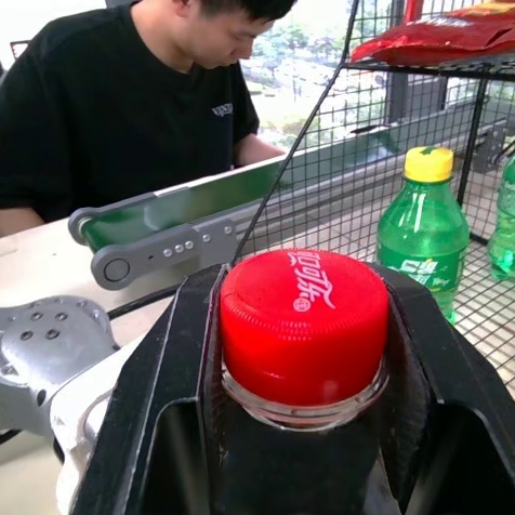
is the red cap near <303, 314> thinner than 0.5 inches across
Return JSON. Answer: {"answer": false}
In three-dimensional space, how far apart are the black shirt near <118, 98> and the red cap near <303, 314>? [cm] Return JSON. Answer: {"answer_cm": 75.5}
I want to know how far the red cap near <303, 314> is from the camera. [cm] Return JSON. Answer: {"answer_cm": 6.9}
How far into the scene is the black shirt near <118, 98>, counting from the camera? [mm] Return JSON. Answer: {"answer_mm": 727}
